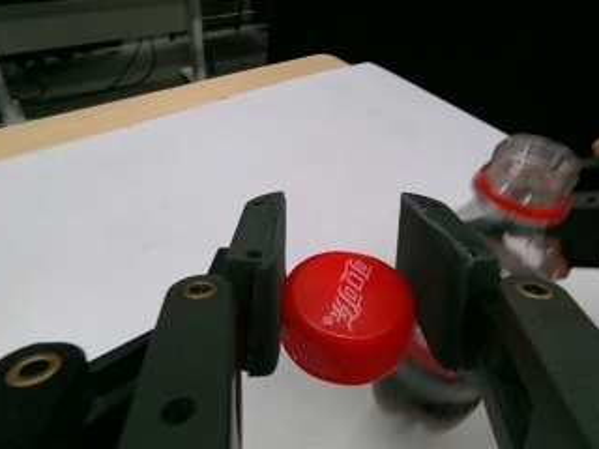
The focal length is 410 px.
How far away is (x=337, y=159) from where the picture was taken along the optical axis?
44.8 cm

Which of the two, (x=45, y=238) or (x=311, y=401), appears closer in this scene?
(x=311, y=401)

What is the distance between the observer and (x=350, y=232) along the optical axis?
1.210ft

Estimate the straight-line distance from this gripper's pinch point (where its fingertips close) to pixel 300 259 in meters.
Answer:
0.230

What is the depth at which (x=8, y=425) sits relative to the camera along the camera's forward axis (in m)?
0.049

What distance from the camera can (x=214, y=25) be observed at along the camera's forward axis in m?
2.142

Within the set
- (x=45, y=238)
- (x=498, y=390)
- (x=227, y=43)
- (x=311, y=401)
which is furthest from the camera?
(x=227, y=43)

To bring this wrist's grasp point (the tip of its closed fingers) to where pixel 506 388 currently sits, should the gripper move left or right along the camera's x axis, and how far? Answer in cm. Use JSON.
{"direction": "right", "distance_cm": 2.2}

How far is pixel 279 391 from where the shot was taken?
260 millimetres

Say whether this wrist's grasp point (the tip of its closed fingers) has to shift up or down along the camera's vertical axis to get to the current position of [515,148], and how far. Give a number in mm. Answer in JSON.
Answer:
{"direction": "up", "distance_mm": 34}

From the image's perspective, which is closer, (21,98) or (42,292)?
(42,292)

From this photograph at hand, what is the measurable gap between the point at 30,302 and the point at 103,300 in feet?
0.160

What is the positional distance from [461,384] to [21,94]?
191.6cm

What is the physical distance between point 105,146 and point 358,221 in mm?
273

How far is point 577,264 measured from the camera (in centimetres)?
19.8

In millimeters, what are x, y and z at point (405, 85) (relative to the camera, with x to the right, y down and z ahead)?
(159, -210, 604)

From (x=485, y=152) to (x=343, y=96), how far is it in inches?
7.95

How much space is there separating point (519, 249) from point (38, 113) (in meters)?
1.789

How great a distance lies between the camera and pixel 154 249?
337 millimetres

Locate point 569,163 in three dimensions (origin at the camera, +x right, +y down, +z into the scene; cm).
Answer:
(9.2, -2.1, 13.4)

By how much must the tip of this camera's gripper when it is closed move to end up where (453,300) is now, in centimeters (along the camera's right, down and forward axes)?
(1.6, 0.7, -3.6)

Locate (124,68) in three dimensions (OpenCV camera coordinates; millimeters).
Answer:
(-773, -692, 1820)

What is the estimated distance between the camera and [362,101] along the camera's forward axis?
0.552 metres

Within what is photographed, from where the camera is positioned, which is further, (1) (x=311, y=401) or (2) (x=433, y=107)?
(2) (x=433, y=107)

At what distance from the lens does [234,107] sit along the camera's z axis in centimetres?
50.8

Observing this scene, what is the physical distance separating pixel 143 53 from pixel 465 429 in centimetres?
211.0

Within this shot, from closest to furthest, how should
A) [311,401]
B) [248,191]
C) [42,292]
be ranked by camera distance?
1. [311,401]
2. [42,292]
3. [248,191]
